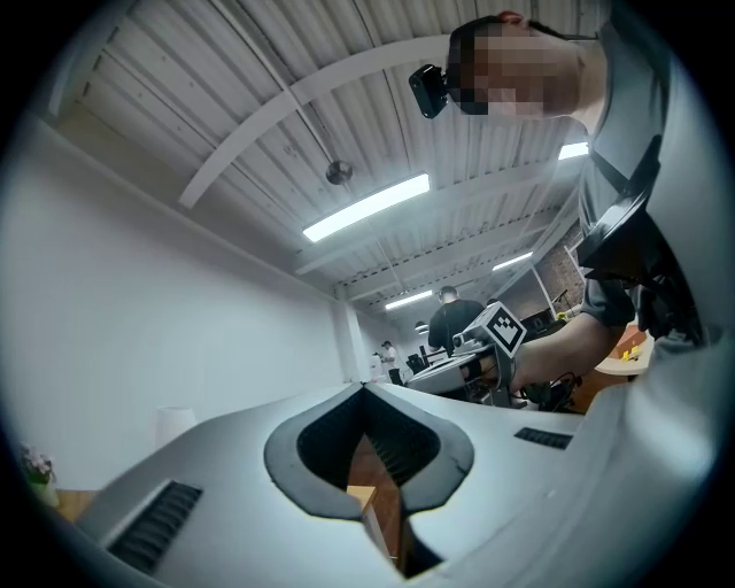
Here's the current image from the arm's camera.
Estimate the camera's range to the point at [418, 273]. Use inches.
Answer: The point at [418, 273] sits about 109.2 in away.
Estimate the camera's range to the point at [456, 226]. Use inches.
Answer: The point at [456, 226] sits about 90.1 in away.
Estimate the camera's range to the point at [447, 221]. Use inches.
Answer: The point at [447, 221] sits about 84.2 in away.
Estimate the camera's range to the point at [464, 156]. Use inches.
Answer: The point at [464, 156] sits about 50.3 in away.
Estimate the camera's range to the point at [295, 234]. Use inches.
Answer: The point at [295, 234] sits about 70.2 in away.
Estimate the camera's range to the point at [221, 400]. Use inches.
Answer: The point at [221, 400] sits about 33.5 in away.
